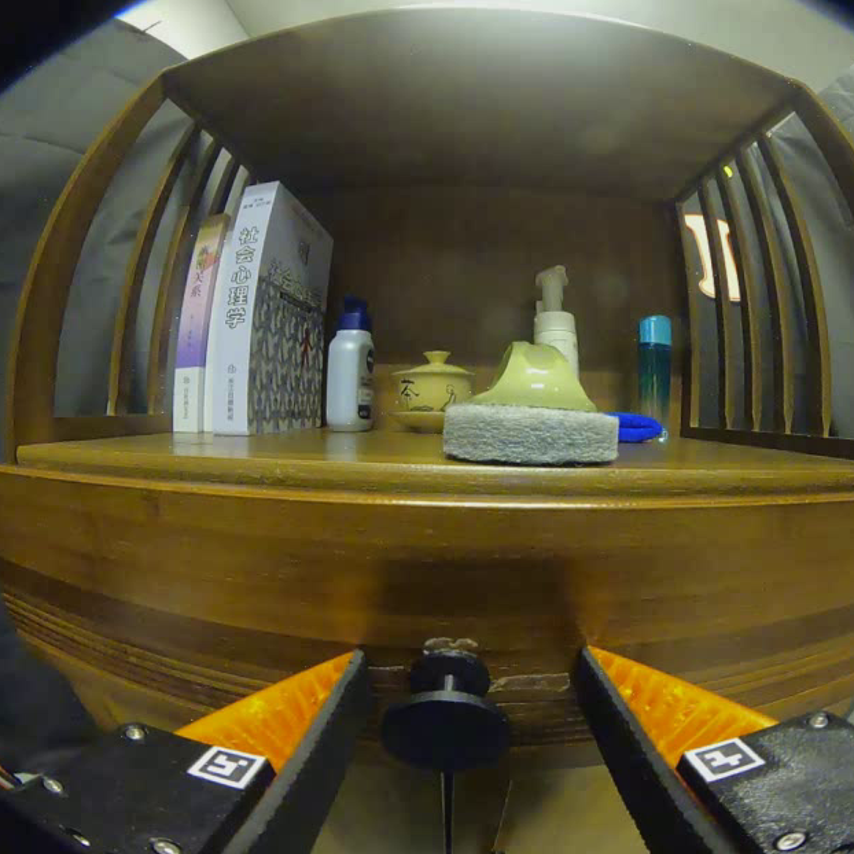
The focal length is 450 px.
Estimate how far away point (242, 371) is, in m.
0.302
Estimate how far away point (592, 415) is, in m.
0.177
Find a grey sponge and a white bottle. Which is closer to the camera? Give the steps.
Grey sponge: at (500, 434), depth ≈ 17.3 cm
White bottle: at (353, 345), depth ≈ 37.5 cm
Comparison: 17.3 < 37.5
Closer to the camera: grey sponge
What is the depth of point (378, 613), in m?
0.149
